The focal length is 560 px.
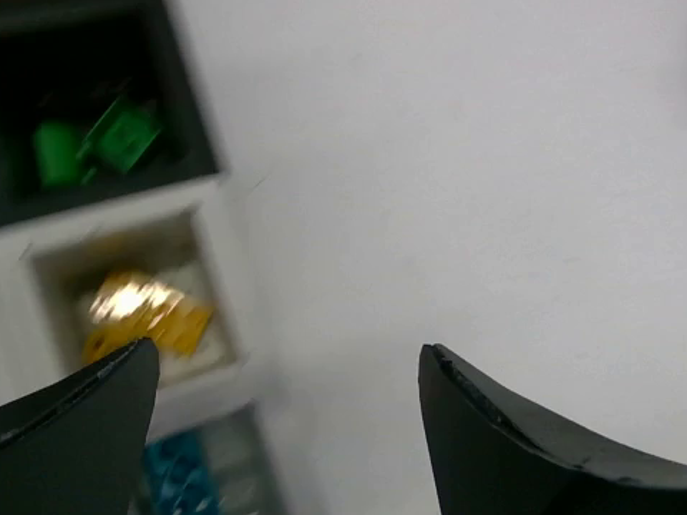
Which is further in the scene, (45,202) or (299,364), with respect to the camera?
(299,364)

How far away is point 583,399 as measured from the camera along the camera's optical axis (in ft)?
1.467

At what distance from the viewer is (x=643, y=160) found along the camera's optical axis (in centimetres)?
50.2

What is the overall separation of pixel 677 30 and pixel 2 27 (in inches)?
21.76

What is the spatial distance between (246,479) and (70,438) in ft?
0.917

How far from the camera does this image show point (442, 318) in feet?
1.384

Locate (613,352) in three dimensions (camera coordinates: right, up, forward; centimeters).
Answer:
(21.8, -7.8, 46.2)

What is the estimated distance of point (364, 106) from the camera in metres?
0.430

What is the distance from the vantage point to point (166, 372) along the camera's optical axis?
32.4cm

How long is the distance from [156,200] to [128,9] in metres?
0.091

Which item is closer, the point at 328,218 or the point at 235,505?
the point at 235,505

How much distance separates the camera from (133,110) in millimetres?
333

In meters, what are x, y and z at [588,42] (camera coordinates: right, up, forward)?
(0.211, 0.186, 0.504)

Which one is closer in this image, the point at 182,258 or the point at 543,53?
the point at 182,258

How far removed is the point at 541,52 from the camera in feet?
1.599

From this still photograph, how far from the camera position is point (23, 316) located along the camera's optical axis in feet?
0.728

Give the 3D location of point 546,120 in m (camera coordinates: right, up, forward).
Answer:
(0.166, 0.112, 0.478)

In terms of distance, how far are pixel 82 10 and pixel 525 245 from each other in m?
0.347

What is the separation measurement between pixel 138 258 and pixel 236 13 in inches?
8.19

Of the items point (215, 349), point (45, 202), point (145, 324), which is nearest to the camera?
point (45, 202)

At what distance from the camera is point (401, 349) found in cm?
40.8

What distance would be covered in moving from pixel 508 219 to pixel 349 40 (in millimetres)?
185

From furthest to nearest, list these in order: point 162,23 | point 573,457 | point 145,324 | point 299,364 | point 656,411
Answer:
point 656,411, point 299,364, point 145,324, point 162,23, point 573,457
